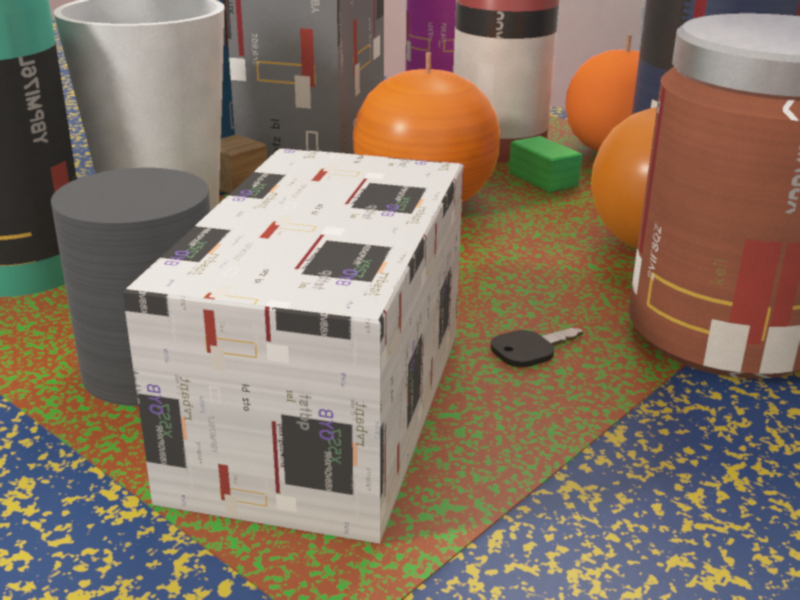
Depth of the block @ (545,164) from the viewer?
53.2 centimeters
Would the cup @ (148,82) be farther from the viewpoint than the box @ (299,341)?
Yes
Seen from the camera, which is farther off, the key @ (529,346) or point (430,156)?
Point (430,156)
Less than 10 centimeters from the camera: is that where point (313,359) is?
No
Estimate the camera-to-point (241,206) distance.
31.3 centimeters
